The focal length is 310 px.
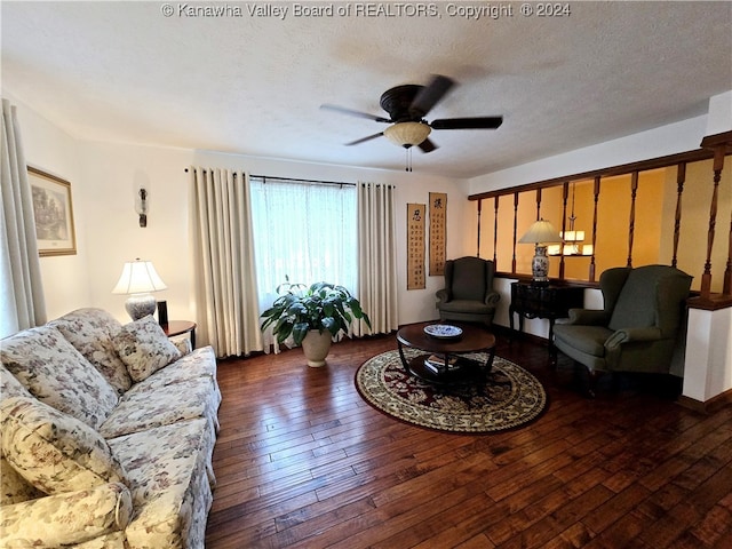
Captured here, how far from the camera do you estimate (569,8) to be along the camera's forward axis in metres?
1.42

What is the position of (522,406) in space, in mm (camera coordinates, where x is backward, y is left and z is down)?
(-2508, -1266, 1071)

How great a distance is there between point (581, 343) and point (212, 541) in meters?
2.98

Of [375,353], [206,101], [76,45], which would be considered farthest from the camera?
[375,353]

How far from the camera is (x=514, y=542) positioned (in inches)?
54.9

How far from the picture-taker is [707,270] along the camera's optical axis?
8.18 ft

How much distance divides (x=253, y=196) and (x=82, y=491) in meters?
3.22

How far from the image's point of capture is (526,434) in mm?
2170

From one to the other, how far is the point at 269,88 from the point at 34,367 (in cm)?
204

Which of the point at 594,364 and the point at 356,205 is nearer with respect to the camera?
the point at 594,364

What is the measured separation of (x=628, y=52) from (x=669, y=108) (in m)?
1.23

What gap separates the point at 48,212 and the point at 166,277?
1.14 m

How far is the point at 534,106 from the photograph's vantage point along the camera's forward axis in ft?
7.91

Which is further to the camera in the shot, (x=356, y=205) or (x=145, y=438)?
(x=356, y=205)

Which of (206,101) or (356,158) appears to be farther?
(356,158)

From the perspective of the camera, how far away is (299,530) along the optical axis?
58.2 inches

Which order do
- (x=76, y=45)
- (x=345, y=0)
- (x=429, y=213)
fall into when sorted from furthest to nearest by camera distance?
(x=429, y=213), (x=76, y=45), (x=345, y=0)

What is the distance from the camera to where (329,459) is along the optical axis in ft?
6.43

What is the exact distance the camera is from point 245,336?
12.2ft

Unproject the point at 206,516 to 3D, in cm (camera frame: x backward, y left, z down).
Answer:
(-146, 75, 114)

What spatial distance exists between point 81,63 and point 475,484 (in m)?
3.27

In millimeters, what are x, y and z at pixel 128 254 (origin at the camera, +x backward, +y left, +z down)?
(-3273, 2512, -212)

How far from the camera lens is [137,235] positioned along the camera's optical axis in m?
3.29
